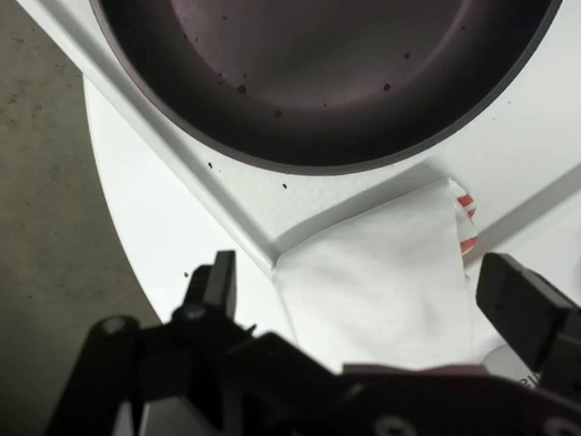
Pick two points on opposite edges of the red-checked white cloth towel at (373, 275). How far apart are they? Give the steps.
Real span: about 16.7 cm
Opposite edges: (273, 279), (463, 272)
Apparent span = sqrt((463 - 273)^2 + (279 - 272)^2) = 190 px
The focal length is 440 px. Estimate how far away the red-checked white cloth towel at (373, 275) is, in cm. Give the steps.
Depth = focal length * real span / apparent span = 440 * 16.7 / 190 = 38.7 cm
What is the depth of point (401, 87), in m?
0.350
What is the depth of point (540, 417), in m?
0.075
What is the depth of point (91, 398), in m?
0.084
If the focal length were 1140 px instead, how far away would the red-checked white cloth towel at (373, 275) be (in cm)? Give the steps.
Depth = focal length * real span / apparent span = 1140 * 16.7 / 190 = 100.2 cm
